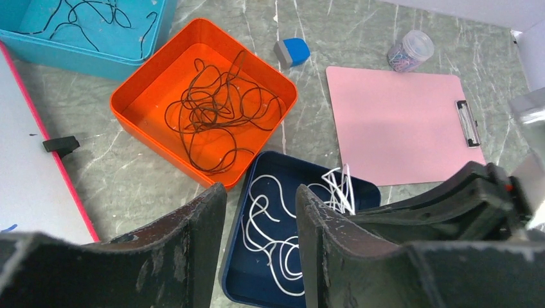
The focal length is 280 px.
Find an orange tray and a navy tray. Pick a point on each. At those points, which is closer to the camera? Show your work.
Orange tray: pixel (157, 83), depth ≈ 39.9 cm
Navy tray: pixel (249, 285), depth ≈ 36.0 cm
Compare the depths: 36.0 < 39.9
Closer to the camera: navy tray
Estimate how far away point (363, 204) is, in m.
0.420
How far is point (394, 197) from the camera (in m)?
0.455
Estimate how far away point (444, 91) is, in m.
0.551
